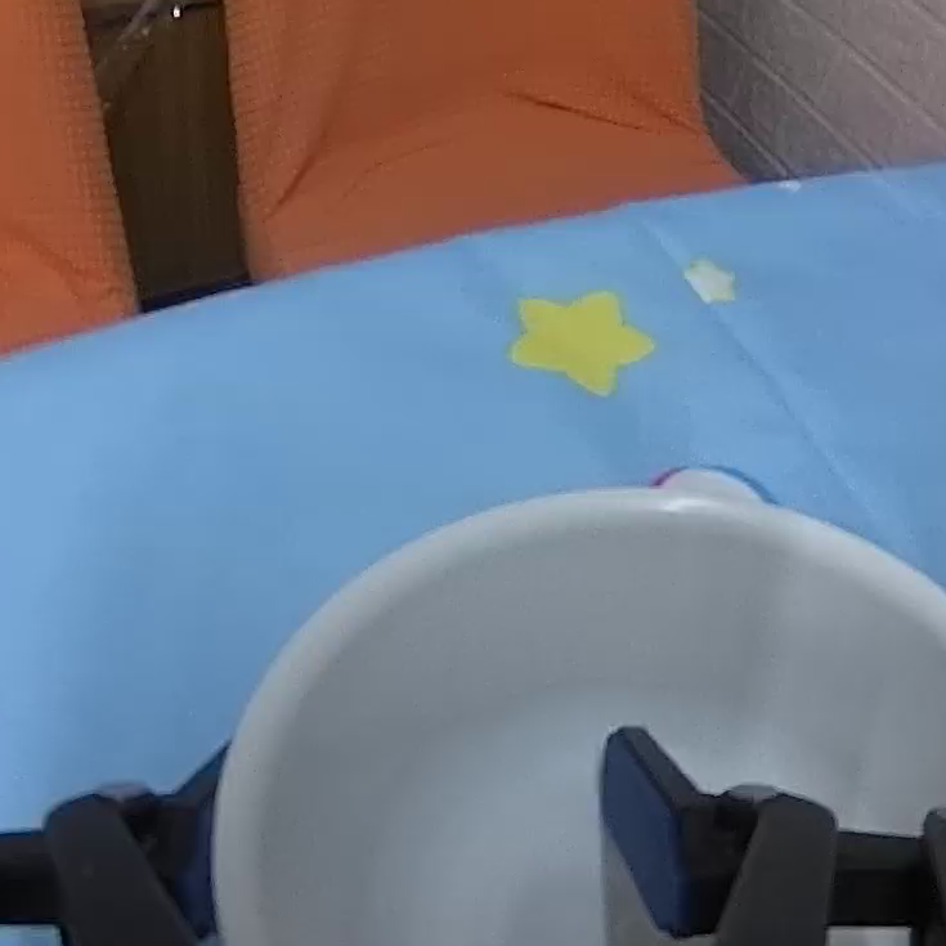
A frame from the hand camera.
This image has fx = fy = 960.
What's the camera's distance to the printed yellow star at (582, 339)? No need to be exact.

Estimated at 10 inches.

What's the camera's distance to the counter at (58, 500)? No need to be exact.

Estimated at 8 inches.

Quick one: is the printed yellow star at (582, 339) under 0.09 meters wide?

yes

